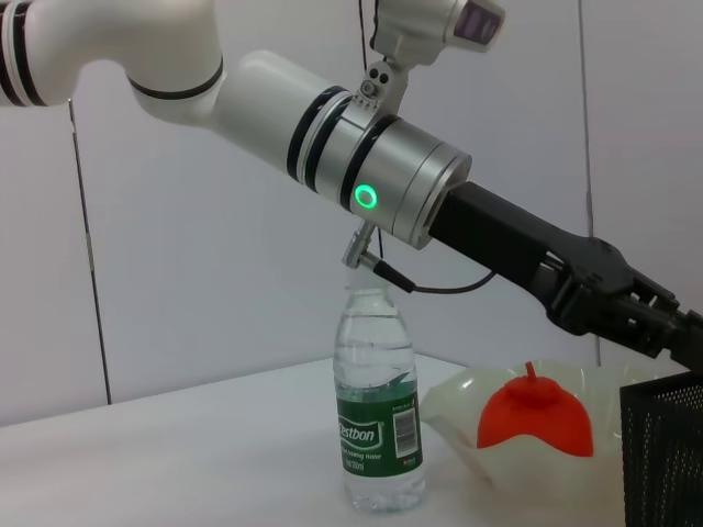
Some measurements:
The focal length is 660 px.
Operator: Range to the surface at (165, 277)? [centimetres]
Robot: 84.8 centimetres.
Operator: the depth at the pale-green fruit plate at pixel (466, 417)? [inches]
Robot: 21.6 inches from the camera.
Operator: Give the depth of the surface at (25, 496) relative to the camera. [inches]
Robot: 21.7 inches from the camera.
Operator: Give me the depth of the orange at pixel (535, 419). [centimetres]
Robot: I'd estimate 49.1 centimetres.
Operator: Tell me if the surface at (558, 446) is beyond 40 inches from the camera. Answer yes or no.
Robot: no
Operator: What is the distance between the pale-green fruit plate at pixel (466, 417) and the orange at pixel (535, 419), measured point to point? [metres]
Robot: About 0.072 metres, straight-line.
